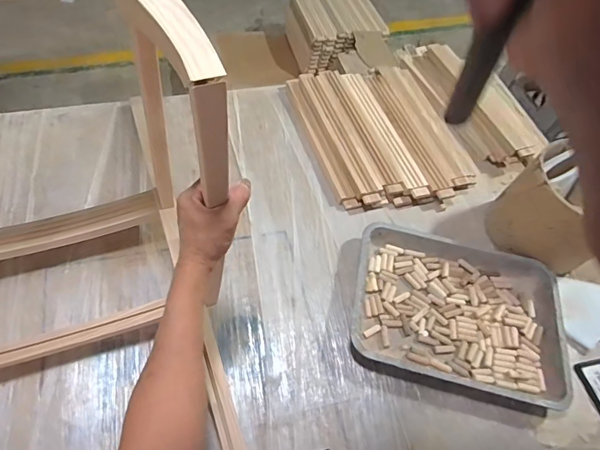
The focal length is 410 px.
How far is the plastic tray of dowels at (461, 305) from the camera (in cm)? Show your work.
Edge pixels: (356, 289), (565, 341)
Actual size ≈ 42.2 cm
Size in pixels = sqrt((565 - 356)^2 + (341 - 289)^2) = 215 px
Distance from the camera = focal length * actual size / size in pixels = 410 * 42.2 / 215 = 80.5 cm
